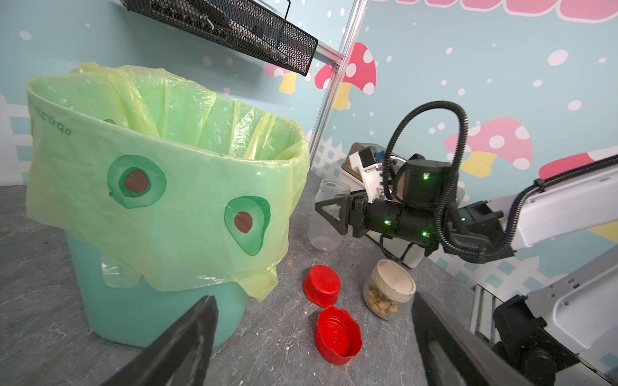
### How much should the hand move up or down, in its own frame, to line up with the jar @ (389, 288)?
In the tool frame, the vertical correction needed to align with the jar @ (389, 288) is 24.1 centimeters down.

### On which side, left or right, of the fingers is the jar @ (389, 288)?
Right for the jar @ (389, 288).

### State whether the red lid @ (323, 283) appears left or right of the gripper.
Right, that's it.

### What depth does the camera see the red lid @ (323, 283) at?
Somewhere near 39.7 centimeters.

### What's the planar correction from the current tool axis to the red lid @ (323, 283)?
The gripper should go 2.0 centimeters to the right and 23.9 centimeters down.

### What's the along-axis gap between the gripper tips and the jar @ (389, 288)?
20.8 centimeters ahead.

